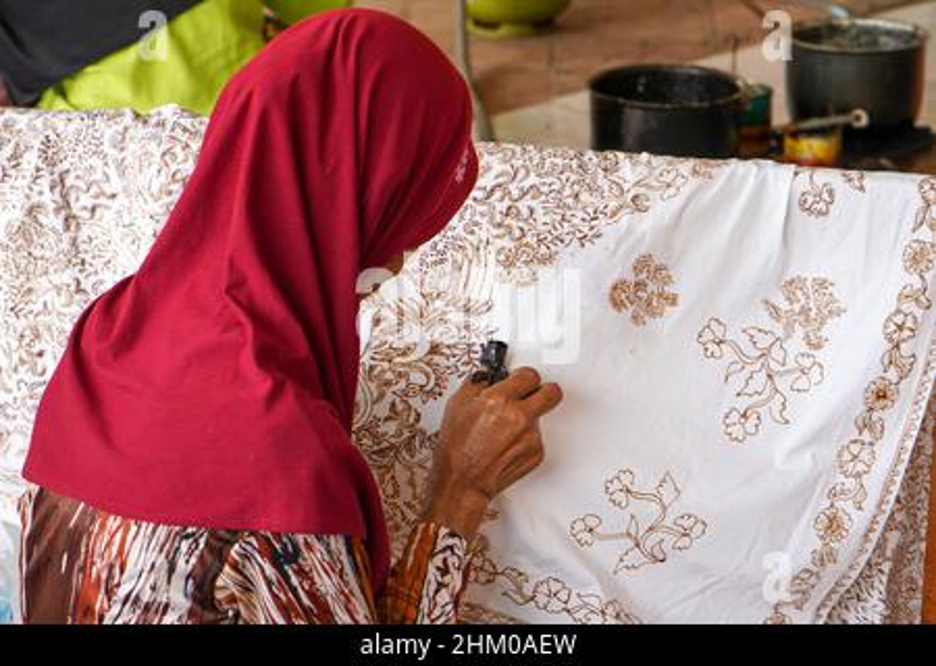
Side to side, the width of the woman at (269,365) is about 48 centimetres.
The large cooking pot at (666,111) appears at a camera distance of 353 centimetres.
